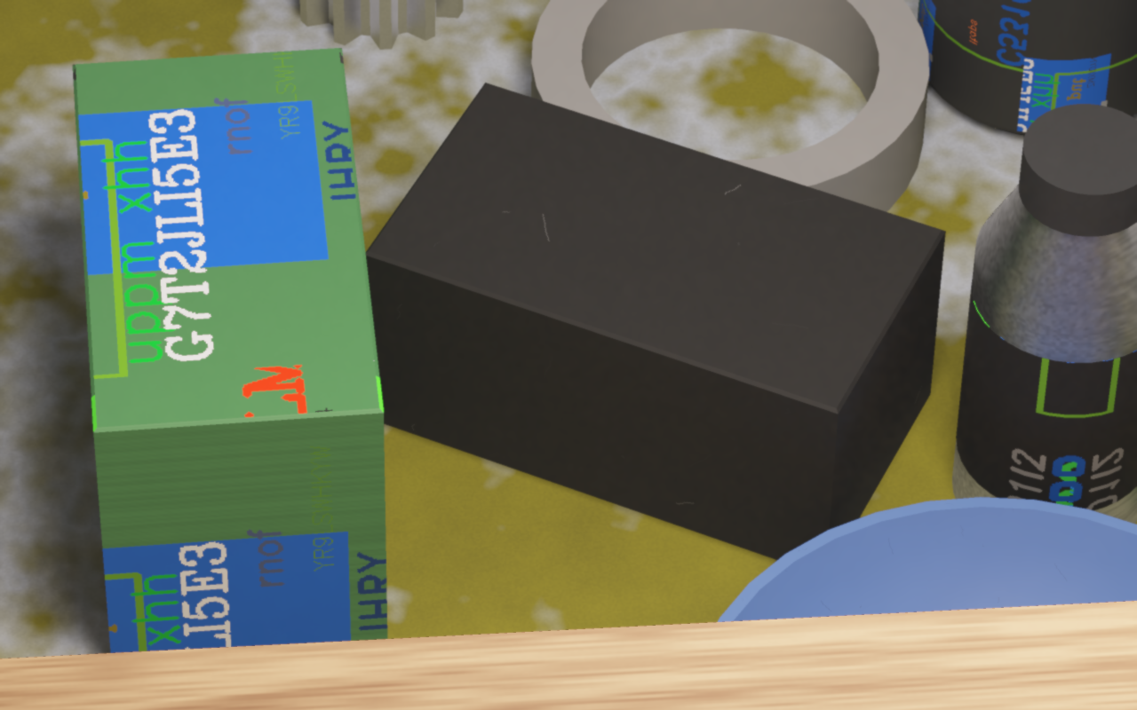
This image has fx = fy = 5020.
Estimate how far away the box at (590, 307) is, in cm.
124.0
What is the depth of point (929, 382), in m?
1.223
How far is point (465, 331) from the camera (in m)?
1.182
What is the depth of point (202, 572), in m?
1.142
